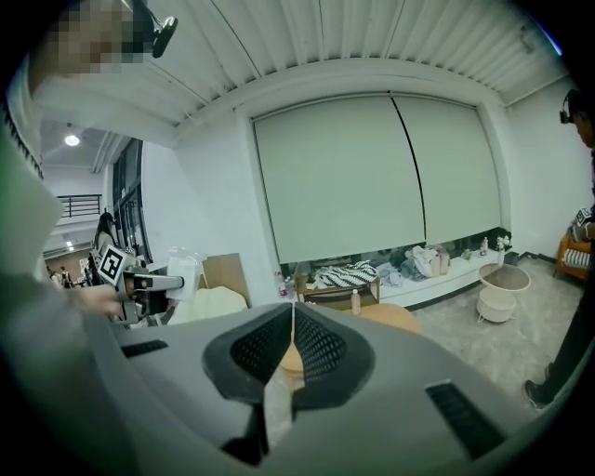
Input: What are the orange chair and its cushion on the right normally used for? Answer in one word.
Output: Sitting
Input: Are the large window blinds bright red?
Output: No, the blinds are a pale greenish-grey.
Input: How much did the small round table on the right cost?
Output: Can't tell from the photo.
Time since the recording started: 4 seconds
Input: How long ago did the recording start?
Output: The recording started 4 seconds ago.
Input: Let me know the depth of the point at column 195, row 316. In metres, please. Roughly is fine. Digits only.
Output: 1.2
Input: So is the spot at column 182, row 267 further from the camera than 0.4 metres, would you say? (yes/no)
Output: No
